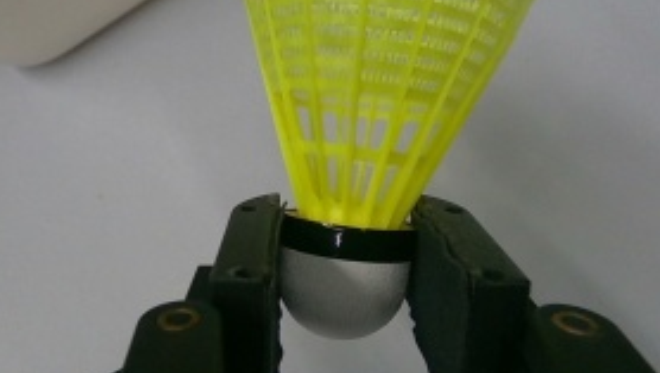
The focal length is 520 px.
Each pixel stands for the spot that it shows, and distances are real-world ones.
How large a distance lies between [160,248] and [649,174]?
0.157 meters

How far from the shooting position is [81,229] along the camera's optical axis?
0.606 feet

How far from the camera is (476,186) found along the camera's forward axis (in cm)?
16.7

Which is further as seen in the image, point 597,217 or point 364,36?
point 597,217

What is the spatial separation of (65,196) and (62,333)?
0.172 ft

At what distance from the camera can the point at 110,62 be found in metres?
0.211

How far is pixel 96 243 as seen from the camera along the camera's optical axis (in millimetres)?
182

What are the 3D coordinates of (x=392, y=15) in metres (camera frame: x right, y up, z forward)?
(0.008, 0.022, 0.067)

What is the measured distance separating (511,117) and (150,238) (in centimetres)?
13.0

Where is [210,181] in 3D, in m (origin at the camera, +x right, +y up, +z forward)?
(-0.043, 0.002, 0.183)

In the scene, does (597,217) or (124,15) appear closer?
(597,217)

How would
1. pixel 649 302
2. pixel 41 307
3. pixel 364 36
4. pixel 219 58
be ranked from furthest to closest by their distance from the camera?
pixel 219 58
pixel 41 307
pixel 649 302
pixel 364 36

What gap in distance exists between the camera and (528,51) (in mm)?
182

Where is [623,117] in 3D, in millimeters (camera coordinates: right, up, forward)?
(92, 22, 168)

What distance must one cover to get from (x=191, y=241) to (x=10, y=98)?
4.45 inches

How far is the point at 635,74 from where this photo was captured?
173 millimetres

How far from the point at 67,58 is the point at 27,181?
0.058 metres

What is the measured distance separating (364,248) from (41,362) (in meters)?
0.146

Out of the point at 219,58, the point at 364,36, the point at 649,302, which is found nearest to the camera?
the point at 364,36

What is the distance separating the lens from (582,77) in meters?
0.176

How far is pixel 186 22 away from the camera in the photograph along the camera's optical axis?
0.212 m

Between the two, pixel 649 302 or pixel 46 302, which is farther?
pixel 46 302

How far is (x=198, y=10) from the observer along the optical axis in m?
0.213
